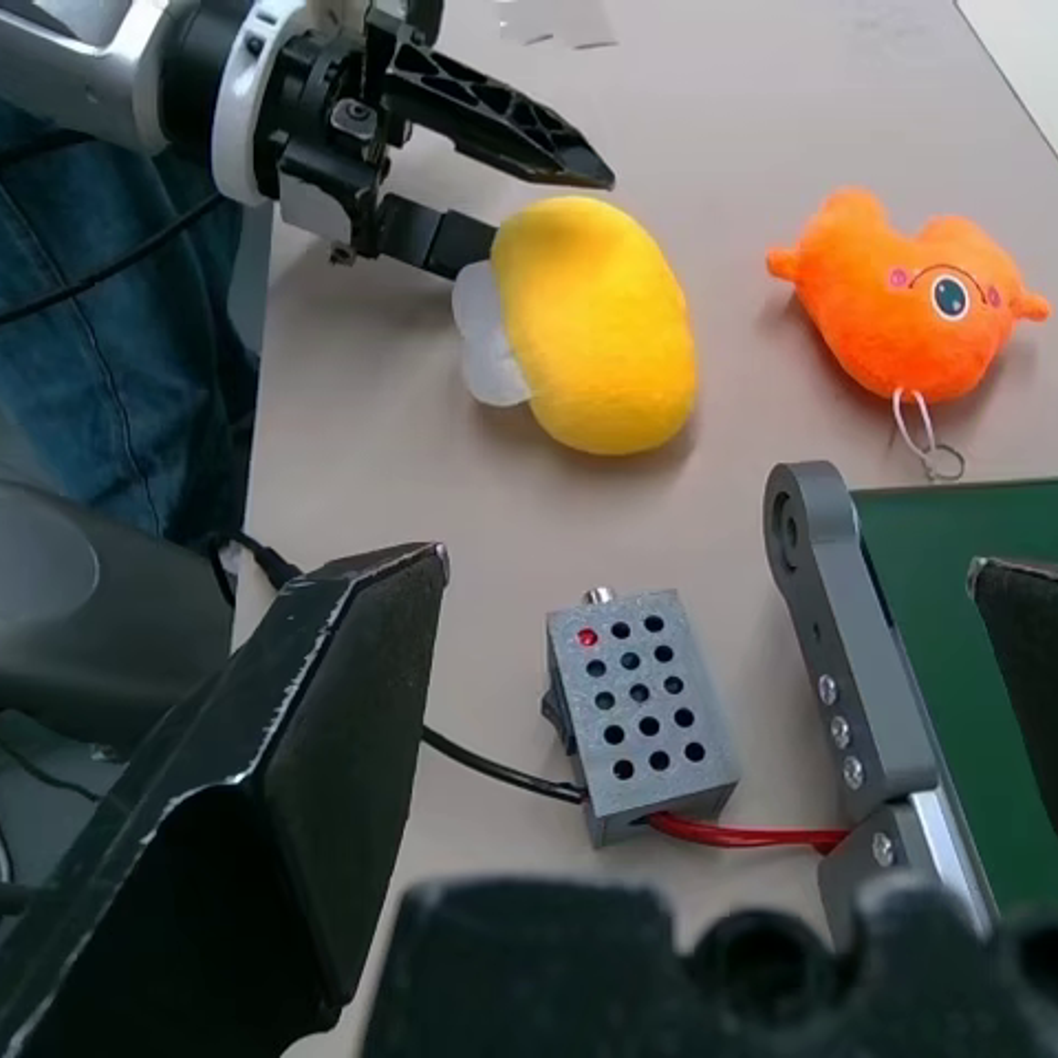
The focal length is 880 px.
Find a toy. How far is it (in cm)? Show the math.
Pixel: (574, 320)
Edges: (469, 345), (686, 311)
Apparent size = sqrt((686 - 469)**2 + (345 - 311)**2) = 220 px
True size ~ 7.8 cm
Distance = focal length * true size / apparent size = 880 * 7.8 / 220 = 31.2 cm
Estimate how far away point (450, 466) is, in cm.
30.0
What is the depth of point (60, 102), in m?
0.26
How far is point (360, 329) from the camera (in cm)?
33.2
